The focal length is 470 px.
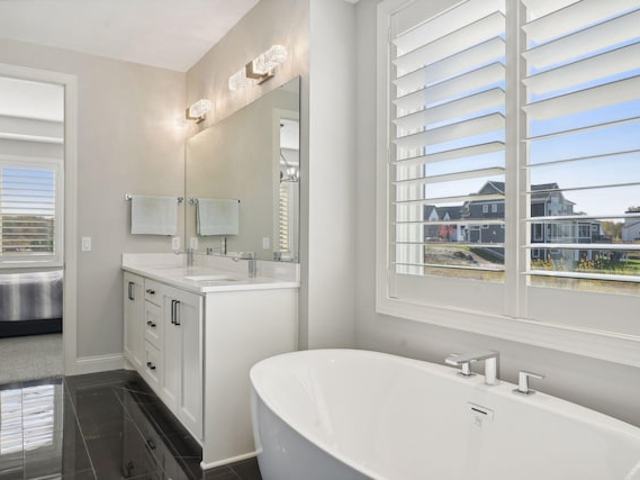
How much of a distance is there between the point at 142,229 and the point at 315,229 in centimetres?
201

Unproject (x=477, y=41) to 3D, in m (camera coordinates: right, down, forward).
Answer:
(0.68, -0.86, 2.03)

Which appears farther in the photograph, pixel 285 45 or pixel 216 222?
pixel 216 222

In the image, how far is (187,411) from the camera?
2483mm

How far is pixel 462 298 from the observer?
211 cm

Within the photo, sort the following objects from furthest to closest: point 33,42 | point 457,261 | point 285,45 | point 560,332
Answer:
point 33,42
point 285,45
point 457,261
point 560,332

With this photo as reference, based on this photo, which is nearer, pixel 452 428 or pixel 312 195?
pixel 452 428

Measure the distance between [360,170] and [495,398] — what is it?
4.64ft

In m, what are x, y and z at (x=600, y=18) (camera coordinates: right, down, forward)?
(0.93, -0.73, 1.58)

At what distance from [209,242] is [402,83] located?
2039 millimetres

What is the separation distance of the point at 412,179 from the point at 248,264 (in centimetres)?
131

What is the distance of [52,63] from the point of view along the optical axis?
362cm

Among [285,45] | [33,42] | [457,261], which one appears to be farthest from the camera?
[33,42]

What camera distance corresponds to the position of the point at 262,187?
117 inches

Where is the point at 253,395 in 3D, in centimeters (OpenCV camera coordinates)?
(-26, 60, 179)

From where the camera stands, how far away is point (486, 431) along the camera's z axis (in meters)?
1.68

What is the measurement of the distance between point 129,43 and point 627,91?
3347 millimetres

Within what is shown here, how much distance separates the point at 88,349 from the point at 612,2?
395cm

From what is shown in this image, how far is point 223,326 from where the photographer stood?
231cm

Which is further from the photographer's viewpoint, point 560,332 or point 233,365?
point 233,365

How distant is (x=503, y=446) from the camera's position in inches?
63.5

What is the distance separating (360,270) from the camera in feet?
8.69

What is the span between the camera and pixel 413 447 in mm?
1876
